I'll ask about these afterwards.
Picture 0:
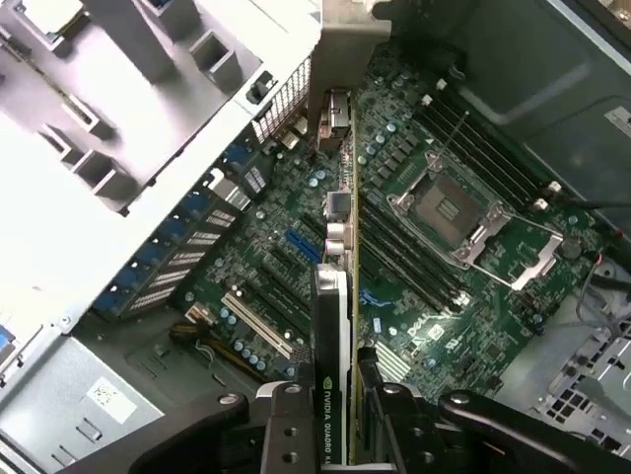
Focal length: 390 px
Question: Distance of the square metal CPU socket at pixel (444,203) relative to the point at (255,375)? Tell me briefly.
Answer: My estimate is 9.4 inches.

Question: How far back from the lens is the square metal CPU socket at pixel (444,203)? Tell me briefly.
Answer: The depth is 14.5 inches.

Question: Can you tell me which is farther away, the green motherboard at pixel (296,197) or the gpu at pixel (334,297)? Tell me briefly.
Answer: Farther: the green motherboard

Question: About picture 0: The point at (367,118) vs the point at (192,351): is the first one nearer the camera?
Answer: no

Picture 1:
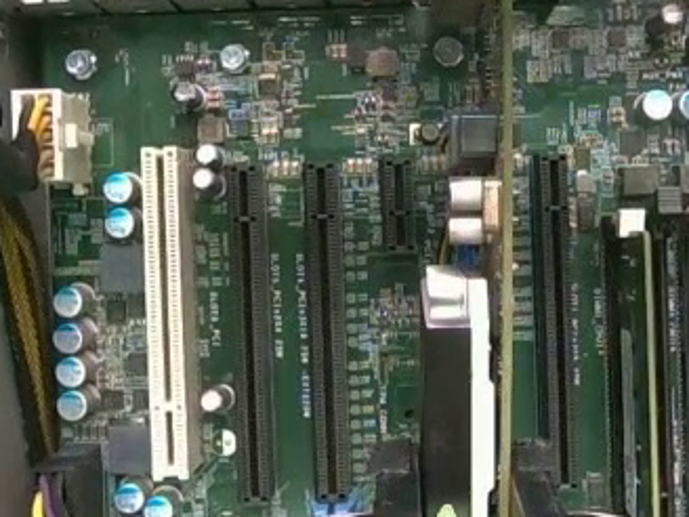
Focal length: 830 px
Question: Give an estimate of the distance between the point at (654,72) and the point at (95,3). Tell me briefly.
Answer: 5.9 inches or so.

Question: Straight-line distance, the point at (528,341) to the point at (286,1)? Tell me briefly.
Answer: About 4.4 inches apart.

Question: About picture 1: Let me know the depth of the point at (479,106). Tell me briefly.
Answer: It's 8.8 inches away.

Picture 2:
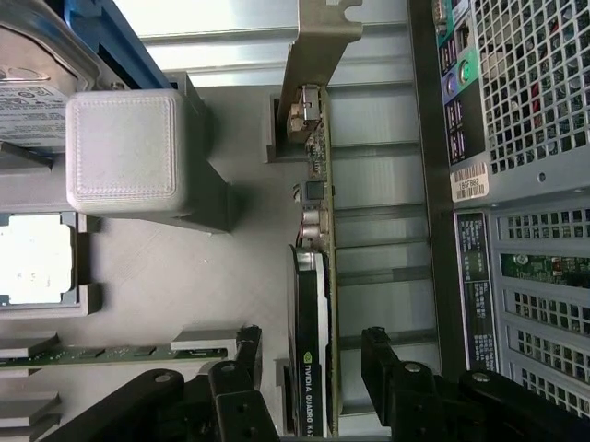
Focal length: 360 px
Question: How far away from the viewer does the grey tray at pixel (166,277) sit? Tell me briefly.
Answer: I'd estimate 8.7 inches.

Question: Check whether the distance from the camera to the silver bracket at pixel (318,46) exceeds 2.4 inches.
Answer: yes

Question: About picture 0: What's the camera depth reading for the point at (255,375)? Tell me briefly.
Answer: Roughly 14.0 inches.

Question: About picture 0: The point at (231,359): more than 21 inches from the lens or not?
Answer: no

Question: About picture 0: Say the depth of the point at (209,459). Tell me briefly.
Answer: Estimated at 3.6 inches.

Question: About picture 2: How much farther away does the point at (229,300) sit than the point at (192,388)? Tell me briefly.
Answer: Depth difference is 4.9 inches.

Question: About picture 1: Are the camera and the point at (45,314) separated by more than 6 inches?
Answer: yes

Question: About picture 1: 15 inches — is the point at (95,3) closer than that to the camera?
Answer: yes

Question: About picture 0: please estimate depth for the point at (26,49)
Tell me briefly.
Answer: Depth: 14.5 inches.

